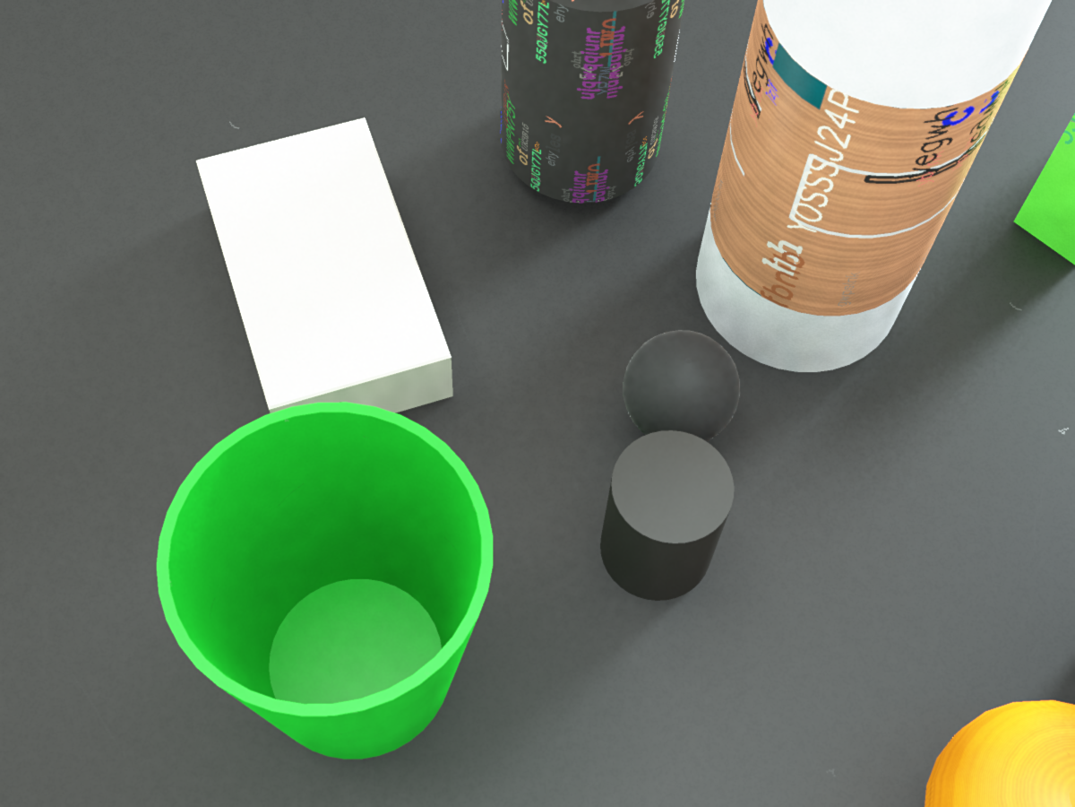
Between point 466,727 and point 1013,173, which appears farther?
point 1013,173

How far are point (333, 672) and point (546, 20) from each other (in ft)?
0.718

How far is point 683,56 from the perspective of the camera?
1.943 ft

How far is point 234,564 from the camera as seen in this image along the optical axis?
0.430m

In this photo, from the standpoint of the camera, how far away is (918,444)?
0.516 meters

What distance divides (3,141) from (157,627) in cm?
21.0

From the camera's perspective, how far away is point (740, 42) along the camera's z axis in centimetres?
59.6

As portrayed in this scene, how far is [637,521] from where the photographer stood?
1.457 feet

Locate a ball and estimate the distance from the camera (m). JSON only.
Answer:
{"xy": [682, 385], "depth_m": 0.481}

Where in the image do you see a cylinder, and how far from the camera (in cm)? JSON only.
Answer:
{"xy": [665, 514], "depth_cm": 44.6}

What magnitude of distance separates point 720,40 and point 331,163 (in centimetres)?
17.5

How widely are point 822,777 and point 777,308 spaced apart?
0.504 ft

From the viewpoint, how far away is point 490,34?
59.5 centimetres

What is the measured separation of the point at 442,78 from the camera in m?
0.584

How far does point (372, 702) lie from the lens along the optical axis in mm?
367

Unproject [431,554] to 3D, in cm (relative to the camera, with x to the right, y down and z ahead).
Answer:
(-3.2, 4.6, 44.7)

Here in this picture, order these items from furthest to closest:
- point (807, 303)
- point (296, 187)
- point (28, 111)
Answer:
point (28, 111), point (296, 187), point (807, 303)

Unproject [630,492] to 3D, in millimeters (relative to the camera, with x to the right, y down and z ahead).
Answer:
(28, 27, 448)

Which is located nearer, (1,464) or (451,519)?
(451,519)
